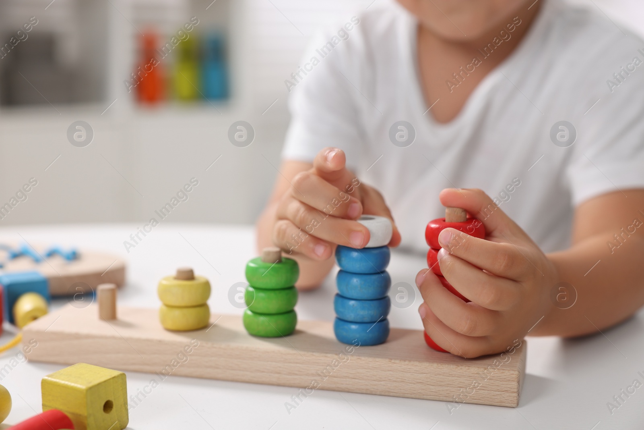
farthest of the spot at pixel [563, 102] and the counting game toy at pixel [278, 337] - The spot at pixel [563, 102]
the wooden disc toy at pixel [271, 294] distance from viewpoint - 51 centimetres
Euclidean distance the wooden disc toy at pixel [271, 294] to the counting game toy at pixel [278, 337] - 2 centimetres
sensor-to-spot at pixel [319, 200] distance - 52 centimetres
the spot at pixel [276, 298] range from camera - 51 centimetres
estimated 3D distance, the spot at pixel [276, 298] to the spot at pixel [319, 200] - 6 centimetres
